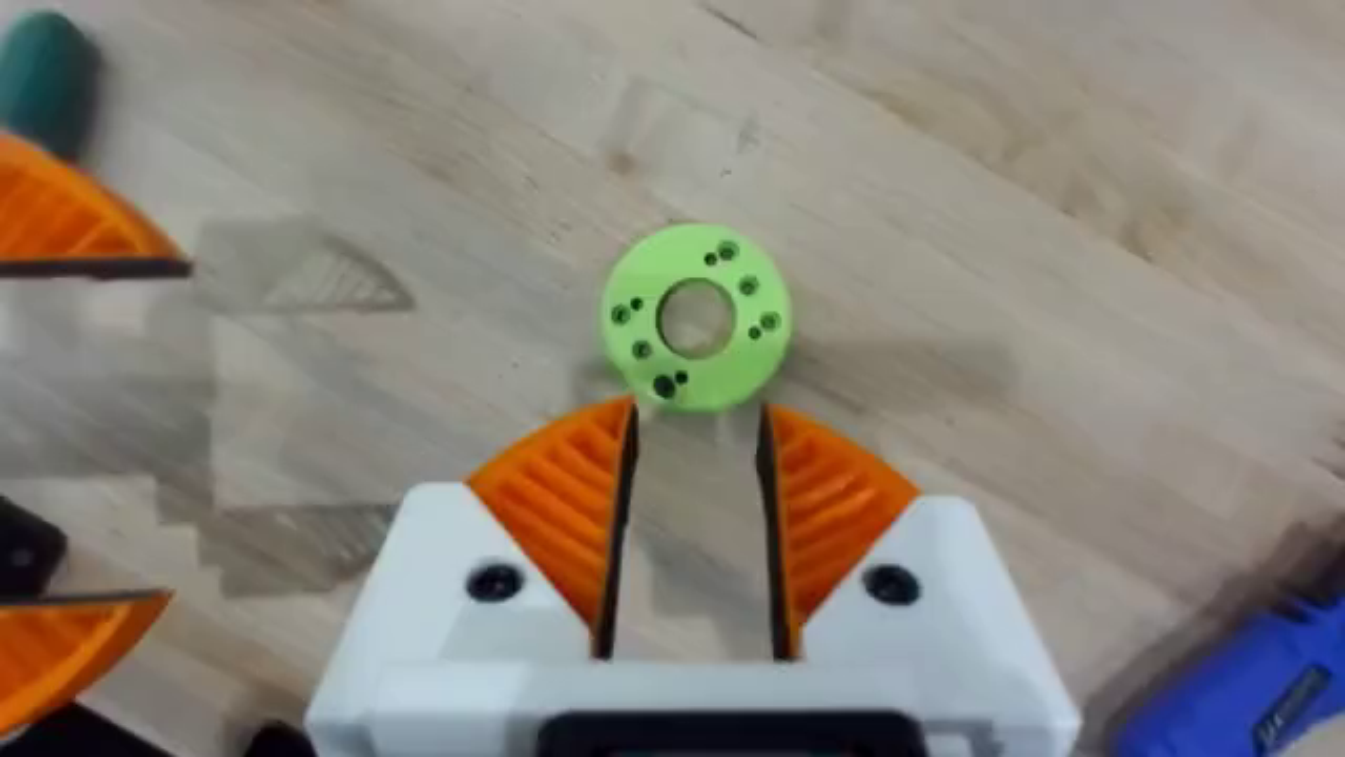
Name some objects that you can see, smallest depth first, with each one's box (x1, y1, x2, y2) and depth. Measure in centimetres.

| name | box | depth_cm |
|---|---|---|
| dark green cylindrical object | [0, 13, 99, 162] | 35.6 |
| blue plastic tool | [1112, 580, 1345, 757] | 36.4 |
| green round disc | [599, 225, 792, 412] | 36.9 |

